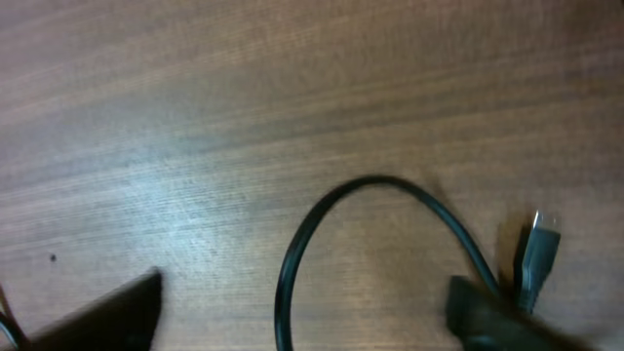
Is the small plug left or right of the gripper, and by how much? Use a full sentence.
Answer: The left/right gap between the gripper fingers and the small plug measures 107 mm right.
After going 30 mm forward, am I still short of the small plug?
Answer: yes
